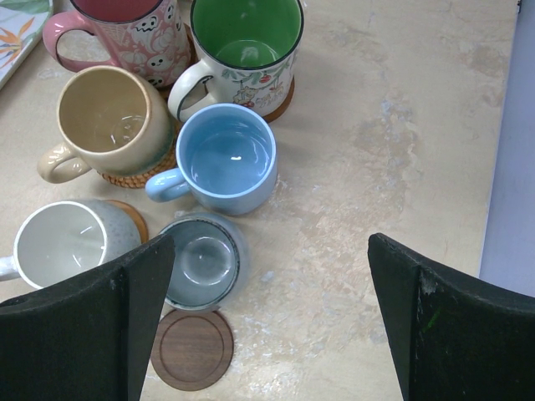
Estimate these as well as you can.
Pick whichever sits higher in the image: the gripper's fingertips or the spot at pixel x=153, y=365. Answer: the gripper's fingertips
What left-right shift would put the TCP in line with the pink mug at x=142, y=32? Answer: left 11.5 centimetres
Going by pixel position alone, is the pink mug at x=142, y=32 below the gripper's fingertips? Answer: no
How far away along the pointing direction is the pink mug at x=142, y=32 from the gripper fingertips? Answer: roughly 21.9 centimetres
